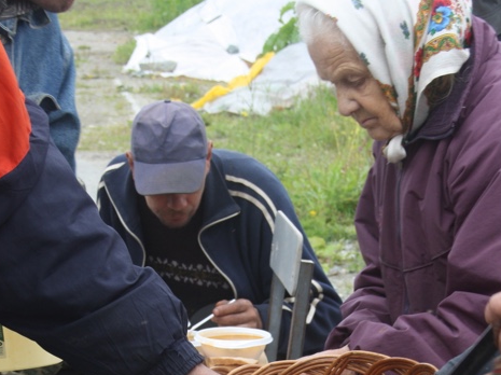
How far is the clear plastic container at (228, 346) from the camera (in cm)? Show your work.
Endpoints: (194, 336), (272, 341)
Physical size ≈ 21.8 cm
Size in pixels = sqrt((272 - 194)^2 + (341 - 336)^2) = 78 px
Focal length ≈ 1030 px
Distance = focal length * physical size / size in pixels = 1030 * 21.8 / 78 = 287.9 cm
